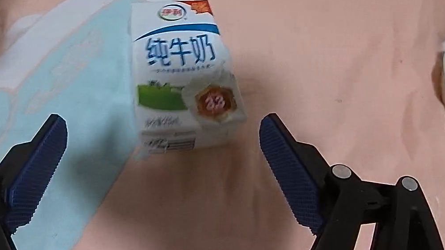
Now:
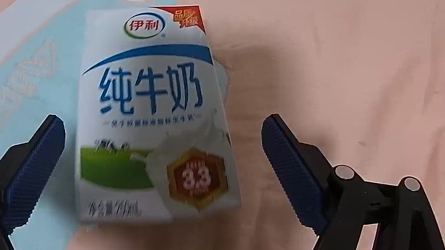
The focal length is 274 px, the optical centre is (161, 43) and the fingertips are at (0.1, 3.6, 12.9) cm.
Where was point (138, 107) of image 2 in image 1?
[173, 61]
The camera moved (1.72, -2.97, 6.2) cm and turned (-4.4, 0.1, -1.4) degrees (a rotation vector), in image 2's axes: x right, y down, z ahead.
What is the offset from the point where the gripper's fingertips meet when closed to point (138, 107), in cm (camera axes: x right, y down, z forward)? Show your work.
In image 1: (173, 61)
Lens distortion: small
With the camera's turn undone = (173, 61) rotated by (4.4, -0.1, 1.4) degrees = (172, 40)
Parallax in y = 40 - 107 = -67 px
Pixels from centre = 40 - 43 = -3 px
Depth = (focal length * move down - pixels from centre * move ahead) / parallax = (274 * (-2.97) - (-3) * 6.2) / (-67) = (-813.78 - (-18.6)) / (-67) = -795.18 / (-67) = 11.9 cm
Right of the camera = (x - centre x) * depth / focal length = (138 - 161) * 11.9 / 274 = -1.0 cm
Down from the camera = (y - centre y) * depth / focal length = (107 - 43) * 11.9 / 274 = 2.8 cm
Offset = (right, down, depth) - fingertips = (-1.0, 2.8, 11.9) - (0.1, 3.6, 12.9) = (-1.1, -0.8, -1.0) cm
Between the fingers? maybe
